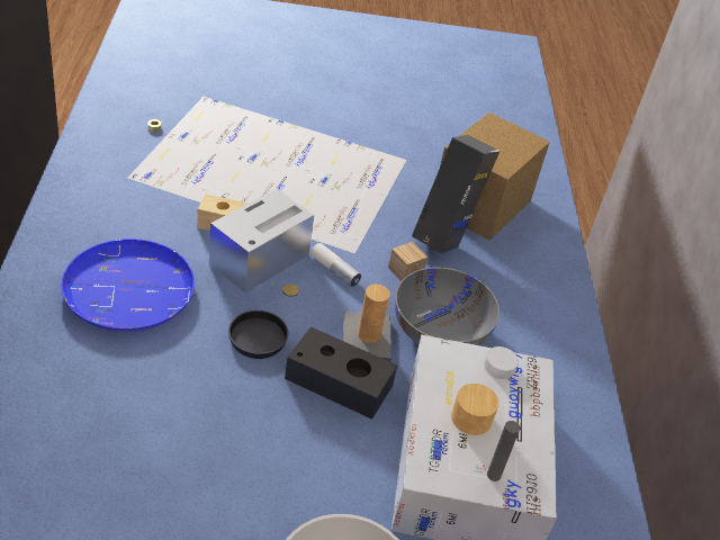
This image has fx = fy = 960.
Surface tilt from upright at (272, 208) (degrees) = 89
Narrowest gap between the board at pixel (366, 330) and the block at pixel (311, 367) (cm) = 0.4
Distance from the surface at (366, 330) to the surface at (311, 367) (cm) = 8.5
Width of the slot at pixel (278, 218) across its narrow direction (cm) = 1.4
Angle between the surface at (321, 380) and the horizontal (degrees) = 90
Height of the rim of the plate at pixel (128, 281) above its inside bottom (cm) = 1.1
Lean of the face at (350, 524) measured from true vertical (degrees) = 20
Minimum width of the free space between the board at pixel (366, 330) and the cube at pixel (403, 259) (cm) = 6.6
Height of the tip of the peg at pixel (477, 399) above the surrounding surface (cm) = 2.7
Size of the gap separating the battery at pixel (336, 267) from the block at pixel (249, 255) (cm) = 0.5
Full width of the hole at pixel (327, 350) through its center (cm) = 1.5
